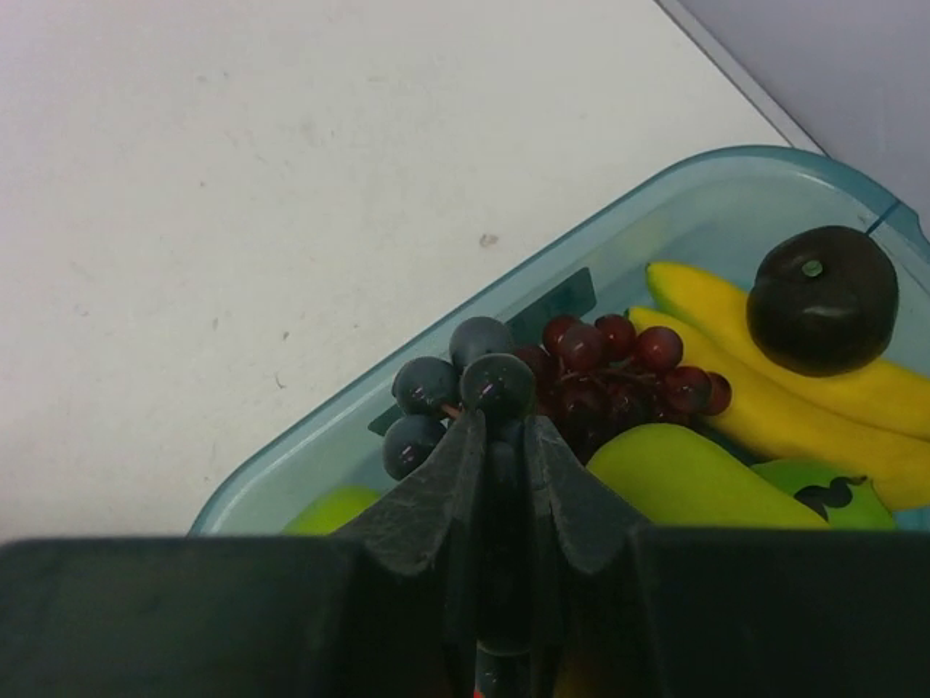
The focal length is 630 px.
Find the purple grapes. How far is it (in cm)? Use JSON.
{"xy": [464, 381], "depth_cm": 15.2}
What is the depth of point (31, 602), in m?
0.030
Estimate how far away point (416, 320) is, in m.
0.369
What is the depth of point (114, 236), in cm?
40.1
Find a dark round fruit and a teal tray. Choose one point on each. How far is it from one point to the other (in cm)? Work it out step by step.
Dark round fruit: at (824, 298), depth ≈ 25.9 cm
Teal tray: at (776, 162), depth ≈ 29.1 cm
Offset in the image plane ≈ 6.6 cm
Depth offset = 29.1 - 25.9 = 3.2 cm
Total distance = √(offset in the image plane² + depth offset²) = √(6.6² + 3.2²) = 7.3 cm
